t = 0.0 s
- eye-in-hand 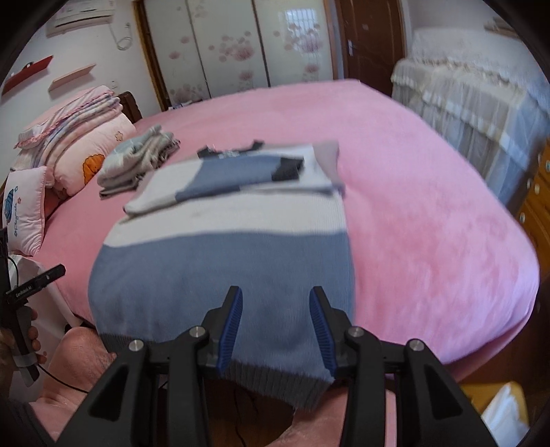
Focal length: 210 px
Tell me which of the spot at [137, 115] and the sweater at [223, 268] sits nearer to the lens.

the sweater at [223, 268]

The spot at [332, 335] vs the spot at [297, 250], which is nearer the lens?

the spot at [332, 335]

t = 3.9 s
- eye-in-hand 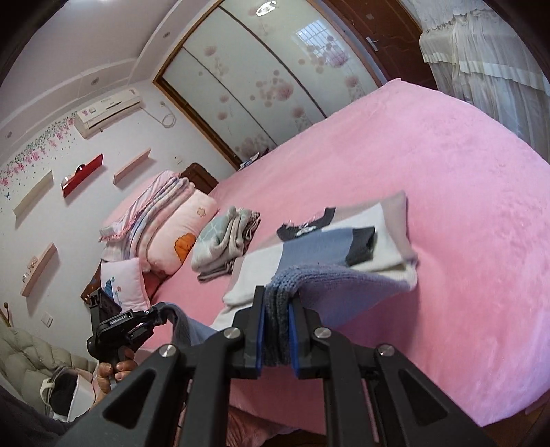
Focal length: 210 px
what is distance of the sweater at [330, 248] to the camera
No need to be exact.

0.39 m

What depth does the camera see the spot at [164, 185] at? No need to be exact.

1.16 m

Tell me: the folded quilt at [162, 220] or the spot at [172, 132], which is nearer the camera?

the folded quilt at [162, 220]

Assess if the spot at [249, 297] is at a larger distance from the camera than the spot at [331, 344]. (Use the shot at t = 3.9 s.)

yes

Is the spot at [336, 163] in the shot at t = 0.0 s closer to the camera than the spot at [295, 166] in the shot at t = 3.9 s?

yes

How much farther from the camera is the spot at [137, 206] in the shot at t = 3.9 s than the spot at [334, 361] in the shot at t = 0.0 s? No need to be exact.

0.95 m

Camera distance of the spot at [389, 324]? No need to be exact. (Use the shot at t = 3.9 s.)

0.23 m

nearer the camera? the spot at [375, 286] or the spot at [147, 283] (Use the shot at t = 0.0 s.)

the spot at [375, 286]

